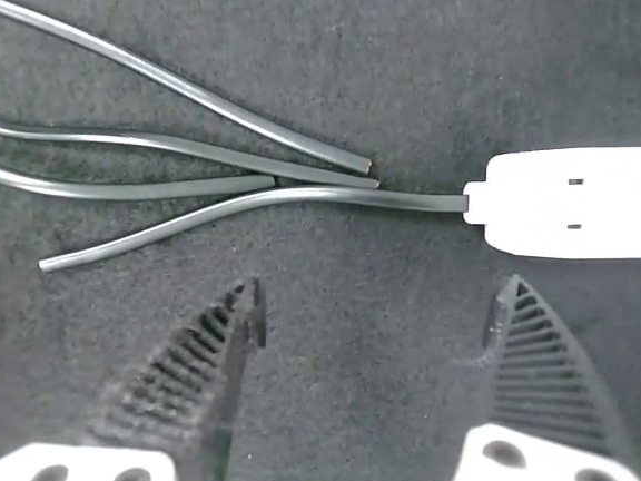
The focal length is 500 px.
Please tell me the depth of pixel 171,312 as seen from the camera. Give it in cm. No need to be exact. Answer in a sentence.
Pixel 171,312 appears at a camera distance of 16cm.

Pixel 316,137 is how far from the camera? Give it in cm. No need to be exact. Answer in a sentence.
Pixel 316,137 has a depth from the camera of 15cm.

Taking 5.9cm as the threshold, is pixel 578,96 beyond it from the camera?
Yep

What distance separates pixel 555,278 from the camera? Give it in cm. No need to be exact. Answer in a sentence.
Along the camera's viewing axis, pixel 555,278 is 15cm out.

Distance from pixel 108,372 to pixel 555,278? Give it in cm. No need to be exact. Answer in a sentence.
The straight-line distance between pixel 555,278 and pixel 108,372 is 14cm.

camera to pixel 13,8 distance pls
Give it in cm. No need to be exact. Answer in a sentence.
In this image, the depth of pixel 13,8 is roughly 15cm.

